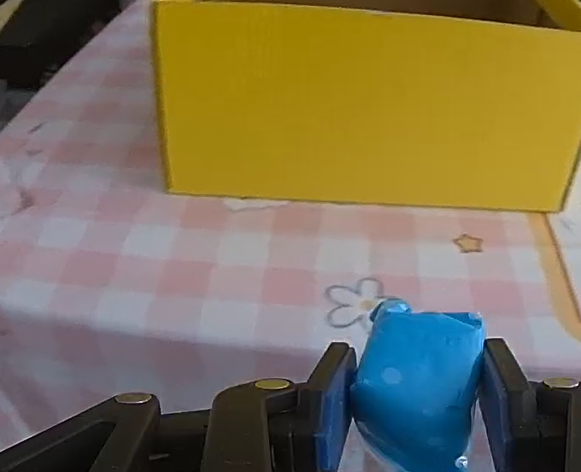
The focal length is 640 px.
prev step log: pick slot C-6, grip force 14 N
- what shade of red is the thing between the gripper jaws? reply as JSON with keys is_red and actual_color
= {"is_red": false, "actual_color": "blue"}
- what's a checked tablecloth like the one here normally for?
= covering a table
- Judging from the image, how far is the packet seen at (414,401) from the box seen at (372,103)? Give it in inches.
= 8.8
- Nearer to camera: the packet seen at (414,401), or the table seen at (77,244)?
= packet
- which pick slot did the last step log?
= The last step logged pick slot C-6.
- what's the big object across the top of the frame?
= a yellow box
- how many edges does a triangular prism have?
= nine
